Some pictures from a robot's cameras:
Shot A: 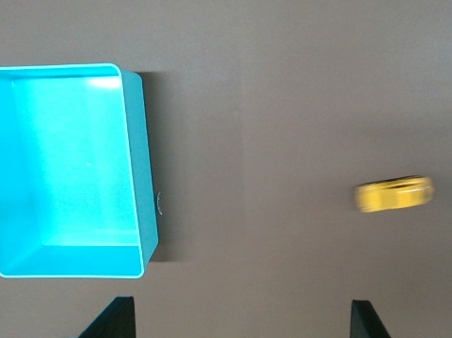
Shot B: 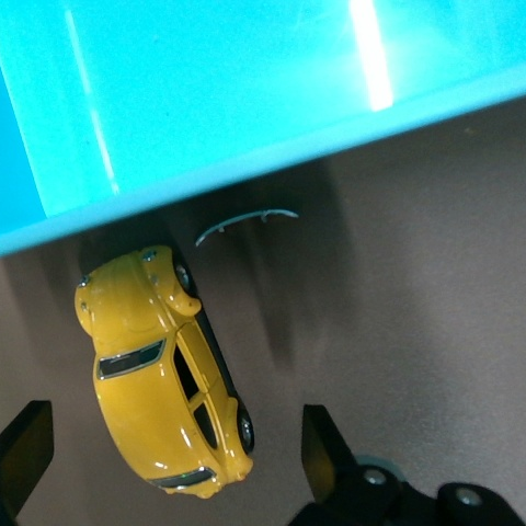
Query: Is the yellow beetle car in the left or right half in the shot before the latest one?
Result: Right
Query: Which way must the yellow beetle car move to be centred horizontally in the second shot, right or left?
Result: Right
